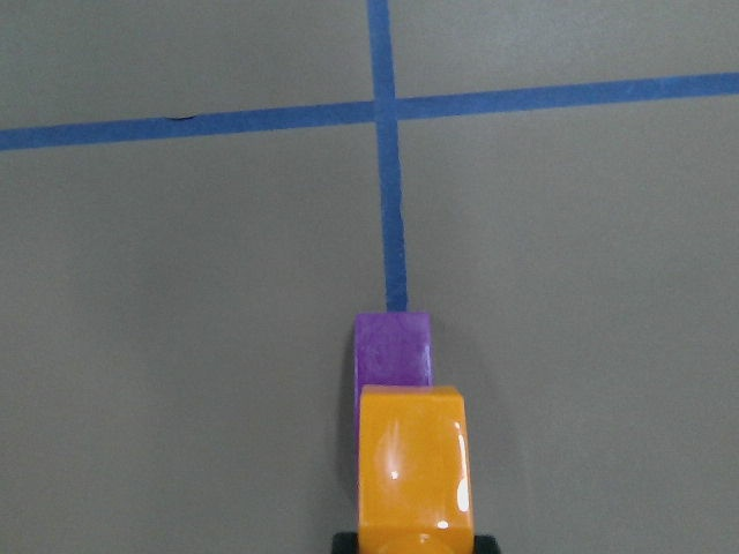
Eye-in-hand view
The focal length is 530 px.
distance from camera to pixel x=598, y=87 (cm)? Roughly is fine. 24 cm
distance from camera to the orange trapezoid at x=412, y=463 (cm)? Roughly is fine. 16 cm
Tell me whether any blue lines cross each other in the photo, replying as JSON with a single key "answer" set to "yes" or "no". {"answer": "yes"}
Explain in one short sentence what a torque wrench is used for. A torque wrench is used to tighten a fastener to a set torque.
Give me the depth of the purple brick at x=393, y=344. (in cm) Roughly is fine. 21 cm
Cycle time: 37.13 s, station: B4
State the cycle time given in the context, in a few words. 37.13 s
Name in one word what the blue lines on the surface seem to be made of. Tape
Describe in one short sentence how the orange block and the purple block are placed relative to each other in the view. The orange block is in front of the purple block, partly covering it.
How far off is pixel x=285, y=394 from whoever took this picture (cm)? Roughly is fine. 24 cm
